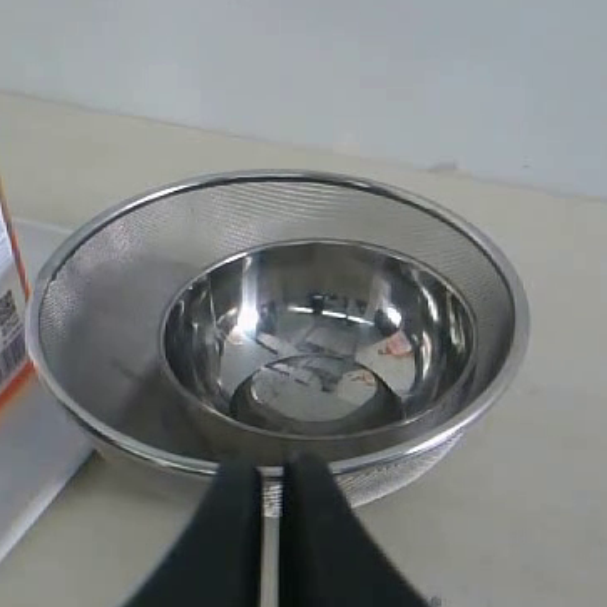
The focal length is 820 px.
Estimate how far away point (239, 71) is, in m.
0.641
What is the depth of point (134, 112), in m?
0.700
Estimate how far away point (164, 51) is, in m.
0.654
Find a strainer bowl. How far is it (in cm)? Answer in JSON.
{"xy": [114, 311], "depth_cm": 41.1}
